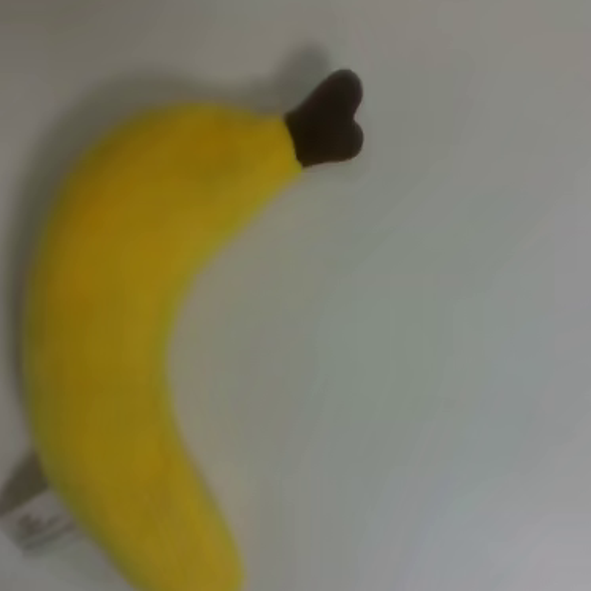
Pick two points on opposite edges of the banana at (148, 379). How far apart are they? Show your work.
True size ≈ 14.6 cm
Endpoints: (103, 548), (222, 107)
Size in the image = sqrt((222 - 103)^2 + (548 - 107)^2) = 457 px
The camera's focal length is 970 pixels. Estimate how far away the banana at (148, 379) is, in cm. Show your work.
Depth = focal length * true size / size in the image = 970 * 14.6 / 457 = 31.0 cm
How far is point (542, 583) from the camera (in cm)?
37.6
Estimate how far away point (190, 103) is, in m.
0.315
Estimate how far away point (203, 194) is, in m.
0.297
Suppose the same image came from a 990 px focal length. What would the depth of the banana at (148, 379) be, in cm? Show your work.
Depth = focal length * true size / size in the image = 990 * 14.6 / 457 = 31.6 cm
